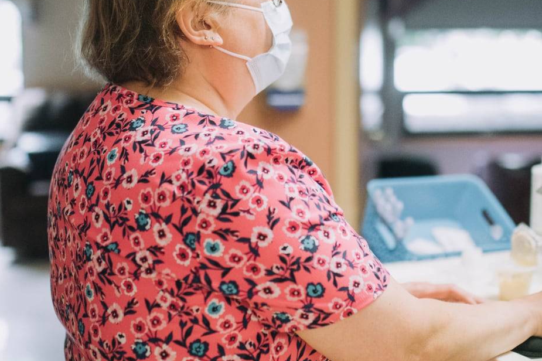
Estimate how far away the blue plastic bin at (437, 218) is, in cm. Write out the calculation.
Opposite edges: (362, 234), (514, 223)
Actual size ≈ 33.8 cm
Size in pixels = √((514 − 362)² + (234 − 223)²) = 152 px
Focal length ≈ 880 px
Distance = focal length × actual size / size in pixels = 880 × 33.8 / 152 = 195.7 cm
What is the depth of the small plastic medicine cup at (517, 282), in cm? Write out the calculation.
Opposite edges: (497, 282), (531, 282)
Actual size ≈ 5.6 cm
Size in pixels = 531 − 497 = 34 px
Distance = focal length × actual size / size in pixels = 880 × 5.6 / 34 = 144.9 cm
